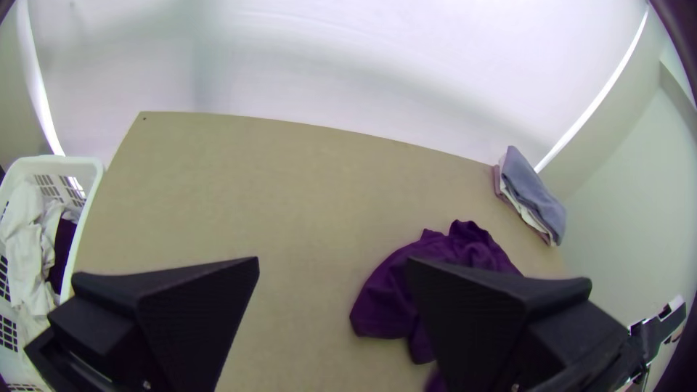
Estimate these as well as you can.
Q1. depth of the surface at <473, 213>
[A] 3.6 in
[B] 6.4 in
[C] 20.1 in
[D] 11.4 in
A1. C

Q2. Need the farther of the surface at <237, 279> and the surface at <271, 286> from the camera.
[A] the surface at <237, 279>
[B] the surface at <271, 286>
A2. B

Q3. Give me the range from the camera to the surface at <408, 229>.
[A] 9.2 in
[B] 16.7 in
A3. B

Q4. Compare the depth of the surface at <308, 138> and the surface at <307, 382>. Which is farther?
[A] the surface at <308, 138>
[B] the surface at <307, 382>
A4. A

Q5. How far back from the lens is the surface at <305, 110>?
[A] 40.7 in
[B] 74.9 in
[C] 12.1 in
[D] 22.2 in
A5. D

Q6. Report the point-to-point distance between the surface at <307, 382> and the surface at <305, 110>.
[A] 9.9 in
[B] 21.2 in
A6. B

